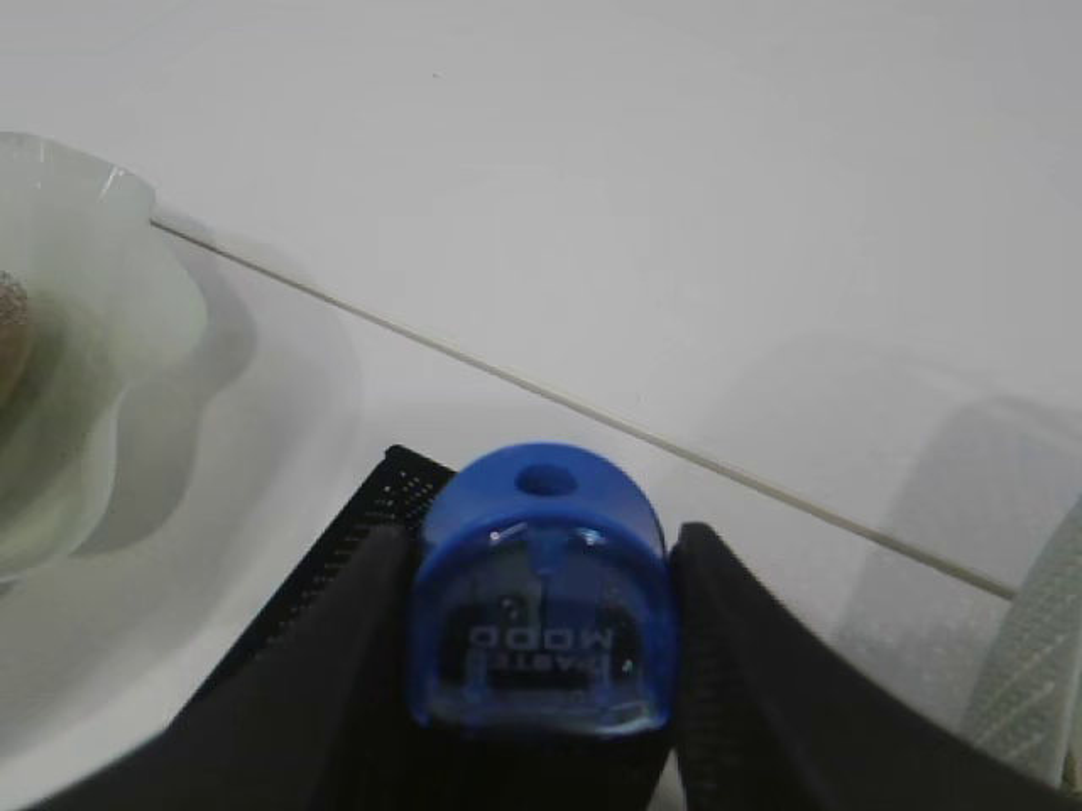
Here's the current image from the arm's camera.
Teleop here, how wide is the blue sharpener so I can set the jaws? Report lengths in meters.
Maybe 0.031 m.
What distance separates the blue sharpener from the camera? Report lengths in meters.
About 0.099 m from the camera.
